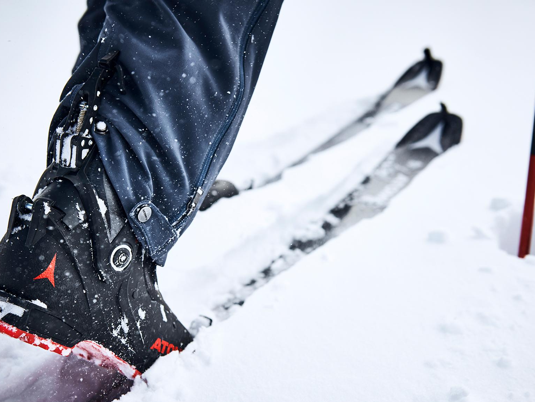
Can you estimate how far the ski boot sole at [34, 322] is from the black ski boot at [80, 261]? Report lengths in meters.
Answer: 0.081 m
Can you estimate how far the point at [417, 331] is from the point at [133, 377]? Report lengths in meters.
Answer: 0.397 m
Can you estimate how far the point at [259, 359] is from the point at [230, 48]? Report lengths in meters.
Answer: 0.402 m
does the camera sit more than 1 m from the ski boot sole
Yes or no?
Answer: no
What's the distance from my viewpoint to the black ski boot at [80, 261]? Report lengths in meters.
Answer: 0.514 m
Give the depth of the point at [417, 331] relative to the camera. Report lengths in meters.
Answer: 0.623 m
